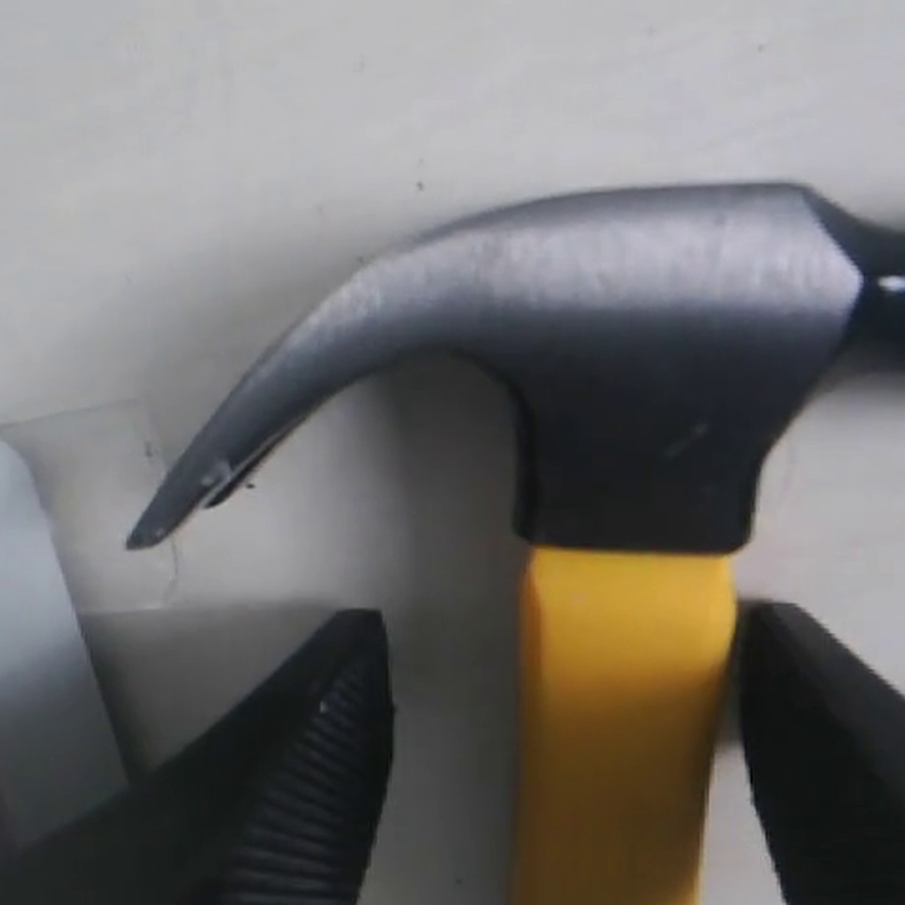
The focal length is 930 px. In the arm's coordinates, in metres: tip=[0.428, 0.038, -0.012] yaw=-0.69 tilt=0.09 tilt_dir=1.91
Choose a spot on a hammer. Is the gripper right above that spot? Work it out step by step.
Hammer: at (660, 329)
Spot straight below the gripper: (571, 678)
Offset right in the picture ≈ 0.009 m
Offset up in the picture ≈ 0.049 m
Picture right, in the arm's axes = (cos(yaw), sin(yaw)) = (cos(-0.69), sin(-0.69)) = (0.771, -0.637)
Picture up, in the arm's axes = (-sin(yaw), cos(yaw)) = (0.637, 0.771)
Move = offset right × picture right + offset up × picture up = 0.009 × (0.771, -0.637) + 0.049 × (0.637, 0.771) = (0.038, 0.032) m
Goal = tip + move = (0.428, 0.038) + (0.038, 0.032) = (0.466, 0.070) m
Length of the move = √(0.038² + 0.032²) = 0.050 m
Lined up (within 0.02 m)? 0.050 ≥ 0.02, so no
